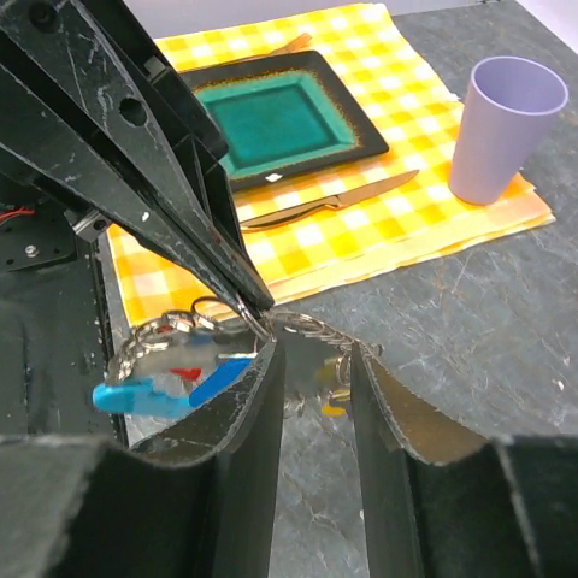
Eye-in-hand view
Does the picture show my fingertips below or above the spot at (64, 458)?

above

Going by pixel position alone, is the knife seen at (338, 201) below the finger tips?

no

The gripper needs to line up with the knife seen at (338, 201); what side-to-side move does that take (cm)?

right 2.0 centimeters

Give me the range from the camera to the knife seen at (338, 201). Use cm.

49.4 centimeters

